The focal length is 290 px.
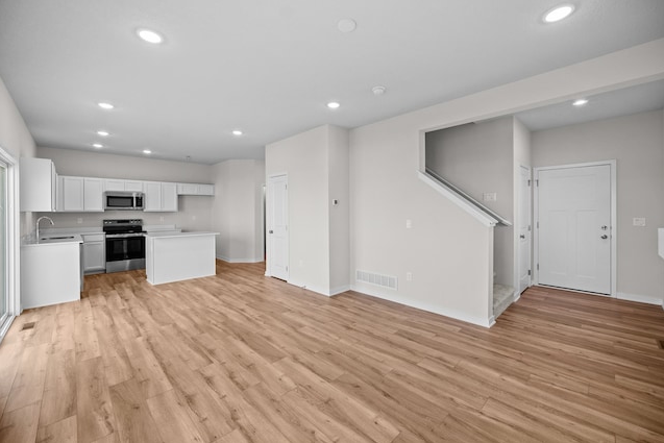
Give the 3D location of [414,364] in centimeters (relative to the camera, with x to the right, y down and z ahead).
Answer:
(72, 125, 251)

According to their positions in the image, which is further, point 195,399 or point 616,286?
point 616,286

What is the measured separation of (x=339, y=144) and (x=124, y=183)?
5.37 metres

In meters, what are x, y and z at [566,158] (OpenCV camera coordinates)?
(3.81, -1.02, 4.66)

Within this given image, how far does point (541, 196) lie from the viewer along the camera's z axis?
494cm

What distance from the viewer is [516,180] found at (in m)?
4.28

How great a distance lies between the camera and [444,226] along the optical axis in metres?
3.71

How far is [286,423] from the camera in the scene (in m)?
1.82

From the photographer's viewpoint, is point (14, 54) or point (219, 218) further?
point (219, 218)

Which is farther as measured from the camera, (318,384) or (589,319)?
(589,319)

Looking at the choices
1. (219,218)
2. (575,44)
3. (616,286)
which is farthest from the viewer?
(219,218)

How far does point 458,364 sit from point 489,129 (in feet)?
11.6

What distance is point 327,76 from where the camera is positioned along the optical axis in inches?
116

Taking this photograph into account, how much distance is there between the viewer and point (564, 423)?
1807 mm

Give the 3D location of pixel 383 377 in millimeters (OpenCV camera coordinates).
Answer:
(411, 1262, 2313)

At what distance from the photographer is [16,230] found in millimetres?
3579

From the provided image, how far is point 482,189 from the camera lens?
452cm

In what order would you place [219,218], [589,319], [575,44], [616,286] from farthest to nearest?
[219,218], [616,286], [589,319], [575,44]

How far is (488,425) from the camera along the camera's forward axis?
1.80 meters

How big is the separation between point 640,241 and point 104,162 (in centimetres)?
1026

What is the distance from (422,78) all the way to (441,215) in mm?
1663

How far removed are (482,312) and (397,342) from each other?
1.19 m

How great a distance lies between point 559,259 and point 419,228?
2.81 metres
